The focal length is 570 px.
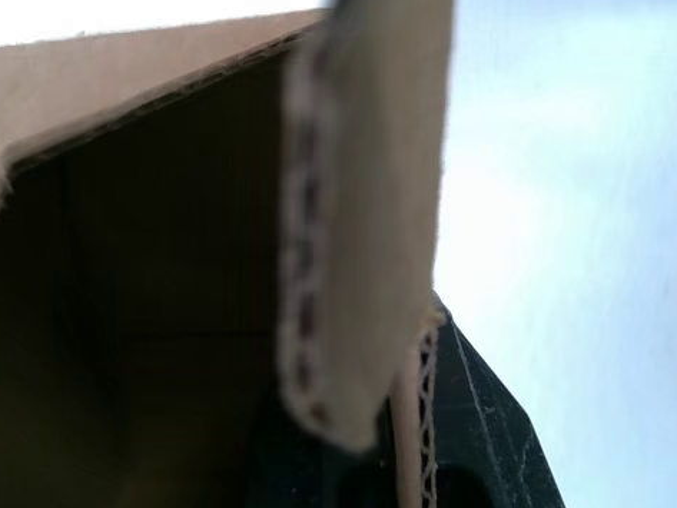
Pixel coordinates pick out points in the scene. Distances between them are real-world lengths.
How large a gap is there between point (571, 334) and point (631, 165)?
3.14 inches

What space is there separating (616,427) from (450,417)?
0.633 ft

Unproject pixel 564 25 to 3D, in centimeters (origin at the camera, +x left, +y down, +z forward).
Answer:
(-10.4, -10.6, 26.3)

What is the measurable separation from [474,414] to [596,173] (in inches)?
8.42

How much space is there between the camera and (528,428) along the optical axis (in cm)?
6.4

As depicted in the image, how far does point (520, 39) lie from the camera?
0.260 meters

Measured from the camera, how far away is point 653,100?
0.256 meters

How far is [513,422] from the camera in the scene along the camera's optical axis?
6.5cm

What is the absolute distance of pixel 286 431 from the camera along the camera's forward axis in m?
0.062

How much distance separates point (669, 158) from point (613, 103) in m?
0.034

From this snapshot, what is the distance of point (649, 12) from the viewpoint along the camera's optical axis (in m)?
0.266

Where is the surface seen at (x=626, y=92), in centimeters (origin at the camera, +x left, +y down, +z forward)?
(-12.9, -7.3, 25.7)

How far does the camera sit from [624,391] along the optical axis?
0.228 m

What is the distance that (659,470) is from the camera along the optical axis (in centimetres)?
22.1

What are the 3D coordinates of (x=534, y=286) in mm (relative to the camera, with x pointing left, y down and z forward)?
(-81, 13, 238)

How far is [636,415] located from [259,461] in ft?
0.695

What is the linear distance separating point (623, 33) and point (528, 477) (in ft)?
0.861

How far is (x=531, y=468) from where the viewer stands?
0.062 meters
